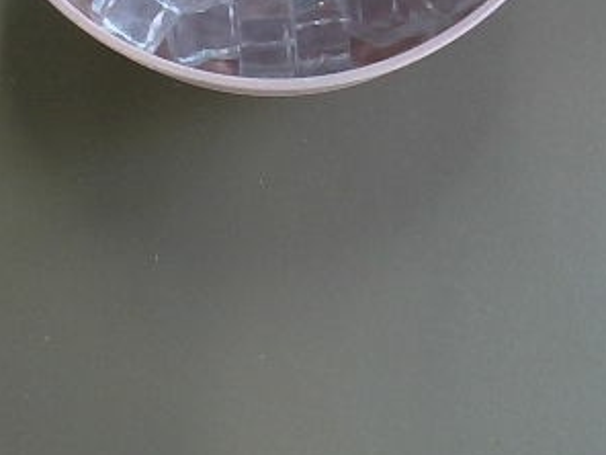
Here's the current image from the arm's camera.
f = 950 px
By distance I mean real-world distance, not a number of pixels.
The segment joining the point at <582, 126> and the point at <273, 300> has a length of 5.6 inches.
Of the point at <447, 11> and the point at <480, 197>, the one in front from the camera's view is the point at <447, 11>.
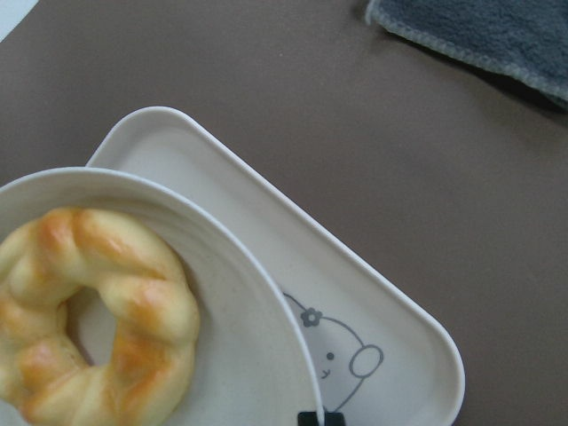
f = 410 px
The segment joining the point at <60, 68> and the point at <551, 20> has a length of 10.3 inches.
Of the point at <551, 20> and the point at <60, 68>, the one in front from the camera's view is the point at <551, 20>.
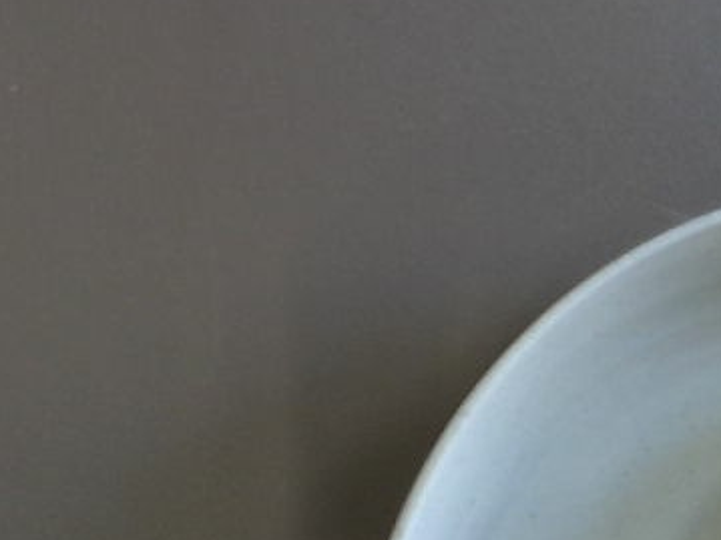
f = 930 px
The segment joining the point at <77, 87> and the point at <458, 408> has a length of 3.6 inches.
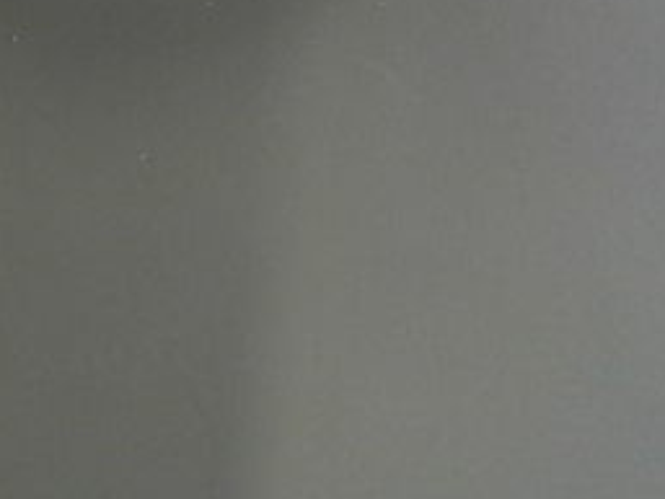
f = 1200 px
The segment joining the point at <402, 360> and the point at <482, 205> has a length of 2.2 inches.
